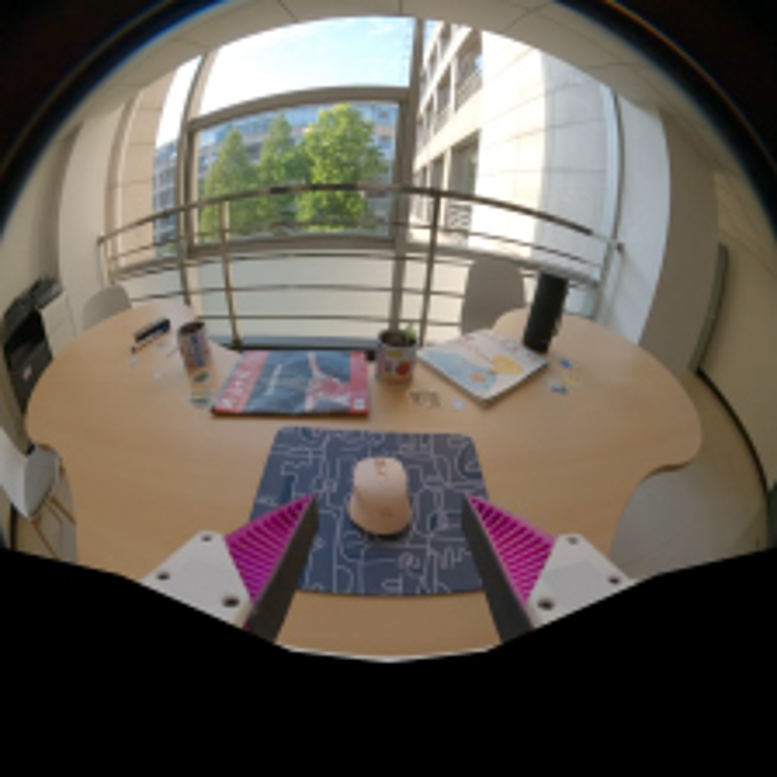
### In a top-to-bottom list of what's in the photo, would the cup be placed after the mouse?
no

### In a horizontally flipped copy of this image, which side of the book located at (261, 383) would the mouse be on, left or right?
left

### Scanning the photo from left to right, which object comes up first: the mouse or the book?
the book

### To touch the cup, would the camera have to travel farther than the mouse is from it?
yes

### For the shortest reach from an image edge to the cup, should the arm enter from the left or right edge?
left

